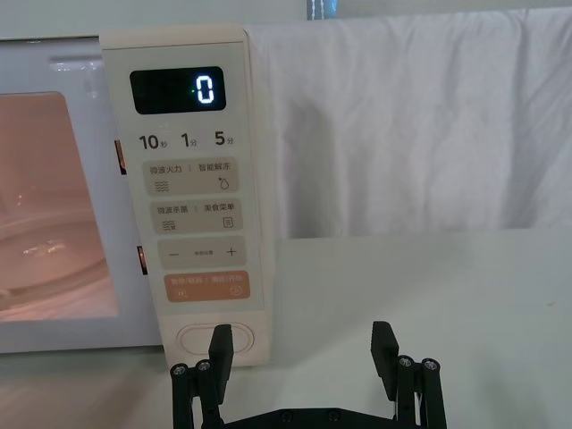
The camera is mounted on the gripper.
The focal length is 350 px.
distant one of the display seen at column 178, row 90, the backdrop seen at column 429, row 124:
backdrop
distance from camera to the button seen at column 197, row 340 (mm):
264
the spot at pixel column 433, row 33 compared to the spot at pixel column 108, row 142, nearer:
spot at pixel column 108, row 142
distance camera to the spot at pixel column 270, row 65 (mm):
516
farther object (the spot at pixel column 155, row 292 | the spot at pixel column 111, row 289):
spot at pixel column 111, row 289
